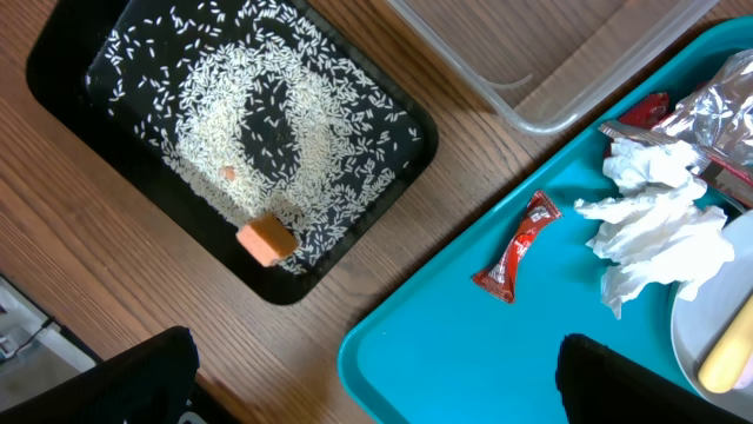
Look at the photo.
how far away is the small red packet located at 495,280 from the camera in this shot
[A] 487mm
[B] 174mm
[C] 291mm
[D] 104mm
C

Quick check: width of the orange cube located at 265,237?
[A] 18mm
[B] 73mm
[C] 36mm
C

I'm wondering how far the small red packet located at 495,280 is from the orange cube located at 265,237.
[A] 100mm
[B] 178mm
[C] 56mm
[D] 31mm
B

